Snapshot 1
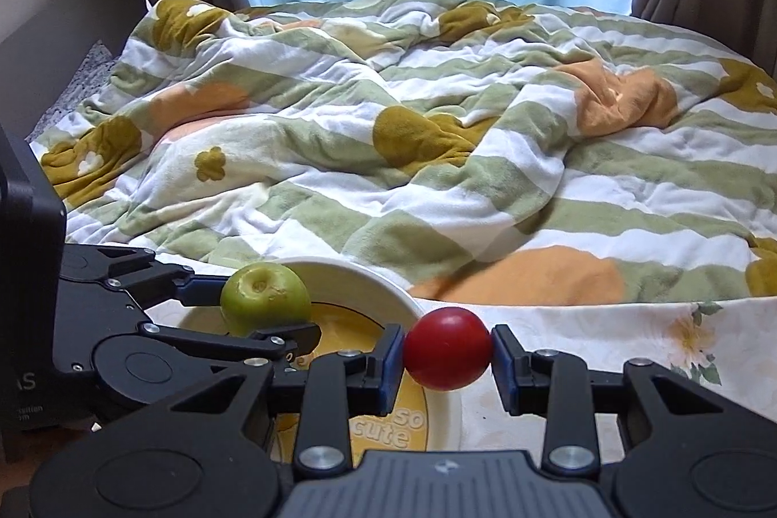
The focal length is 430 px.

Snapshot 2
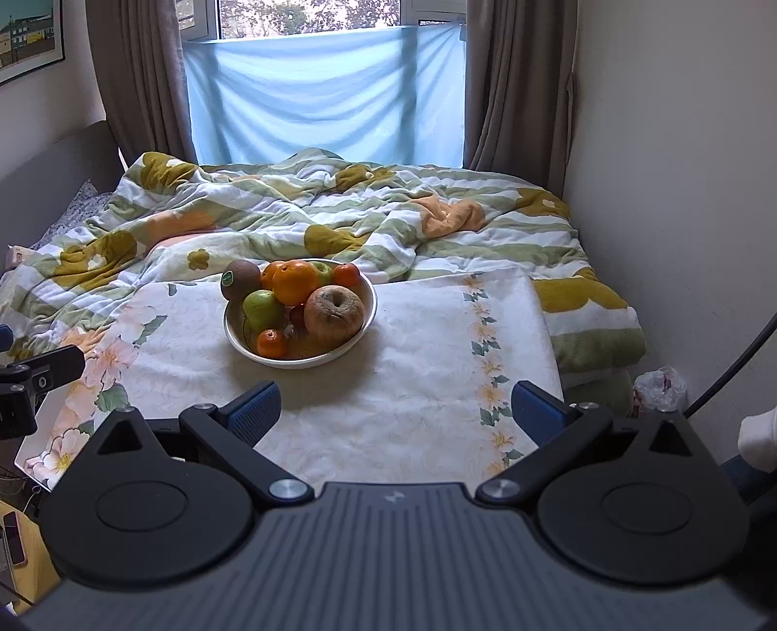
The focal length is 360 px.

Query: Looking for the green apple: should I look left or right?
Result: Left
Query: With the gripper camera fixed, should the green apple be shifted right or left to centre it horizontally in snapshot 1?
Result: Right
